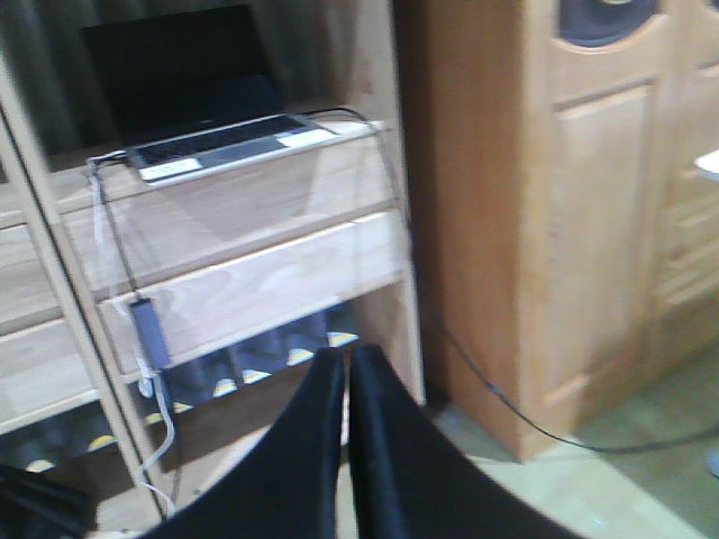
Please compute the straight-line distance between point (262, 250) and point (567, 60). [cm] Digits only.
59.0

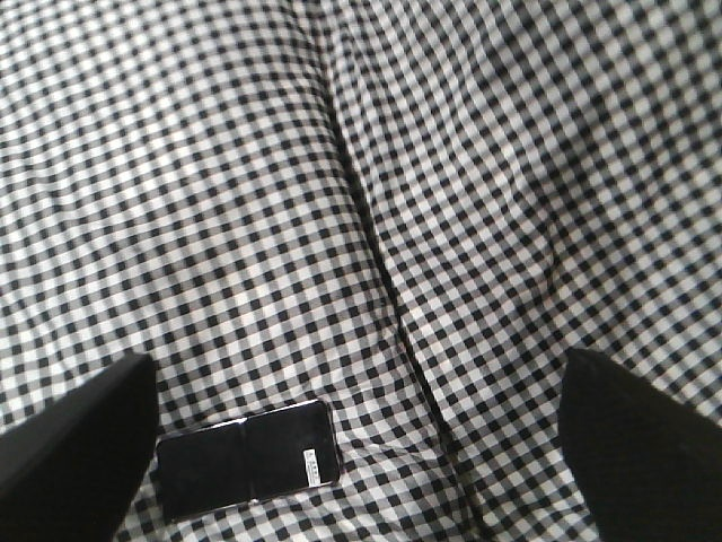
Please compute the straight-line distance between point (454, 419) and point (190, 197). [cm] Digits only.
33.5

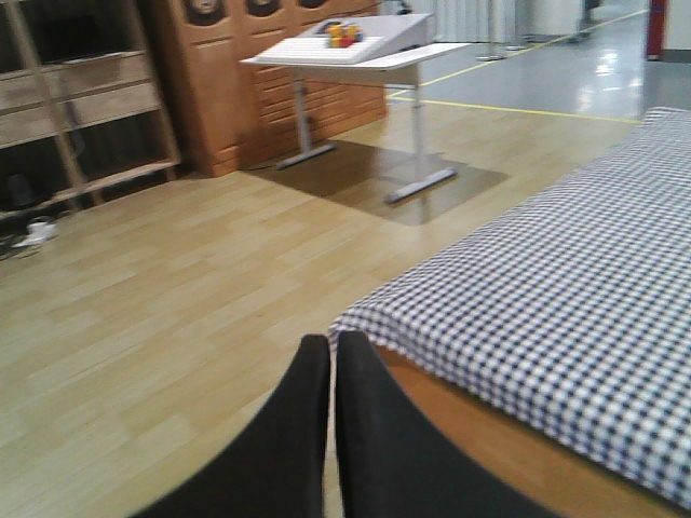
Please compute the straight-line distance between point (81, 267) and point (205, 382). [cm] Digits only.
117.5

